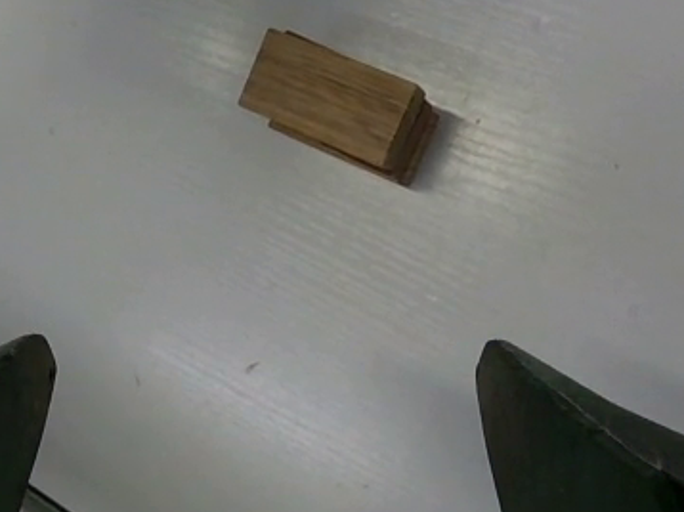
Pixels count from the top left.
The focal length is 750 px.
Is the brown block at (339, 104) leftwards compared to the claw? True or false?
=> false
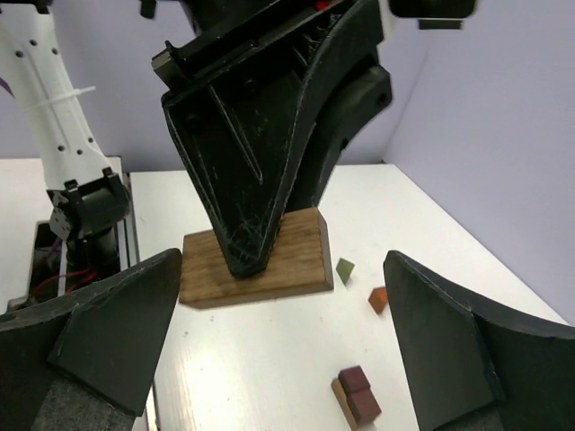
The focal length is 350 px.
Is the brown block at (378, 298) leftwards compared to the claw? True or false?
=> false
